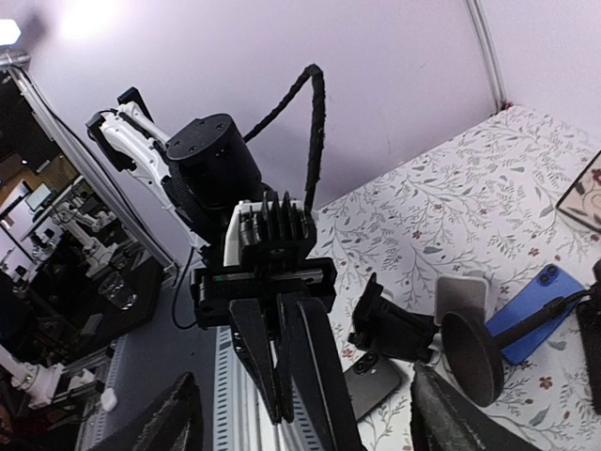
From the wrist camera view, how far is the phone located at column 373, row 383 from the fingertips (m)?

About 0.320 m

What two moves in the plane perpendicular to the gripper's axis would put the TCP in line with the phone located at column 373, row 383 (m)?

Right: 0.090 m; down: 0.249 m

